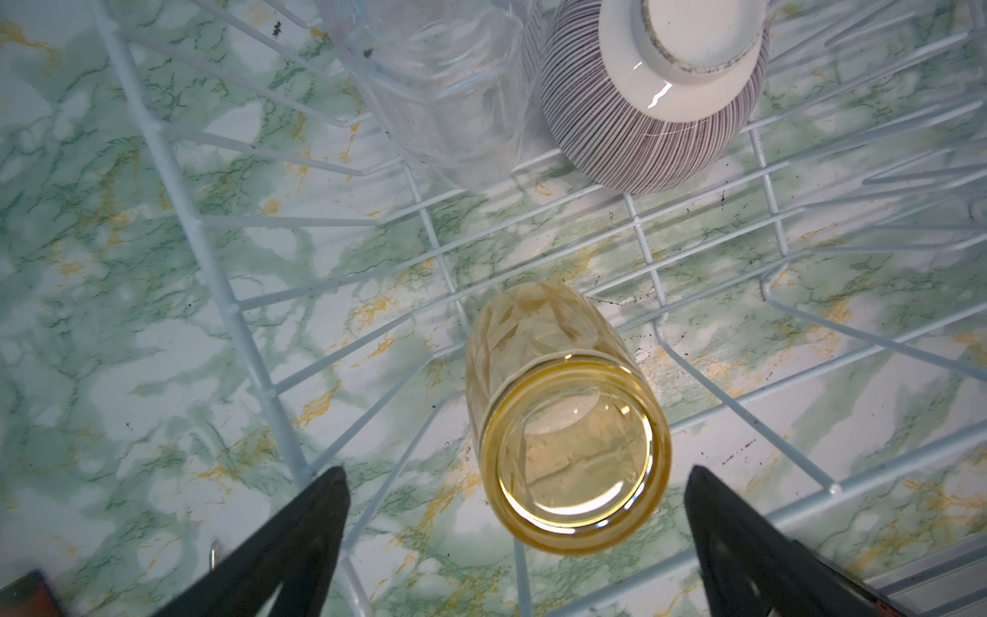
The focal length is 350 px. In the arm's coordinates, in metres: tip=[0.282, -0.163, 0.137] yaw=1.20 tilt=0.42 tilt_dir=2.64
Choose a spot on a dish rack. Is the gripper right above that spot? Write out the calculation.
Dish rack: at (916, 183)
Spot straight below the gripper: (509, 458)
Gap right in the picture ≈ 0.278 m
Gap up in the picture ≈ 0.106 m
Picture right, in the arm's axes = (cos(yaw), sin(yaw)) = (cos(1.20), sin(1.20)) = (0.362, 0.932)
Picture up, in the arm's axes = (-sin(yaw), cos(yaw)) = (-0.932, 0.362)
Move = gap right × picture right + gap up × picture up = 0.278 × (0.362, 0.932) + 0.106 × (-0.932, 0.362) = (0.002, 0.297) m
New position = tip + move = (0.282, -0.163) + (0.002, 0.297) = (0.284, 0.134) m
Distance to move = √(0.002² + 0.297²) = 0.297 m
Lined up (within 0.02 m)? 0.297 ≥ 0.02, so no
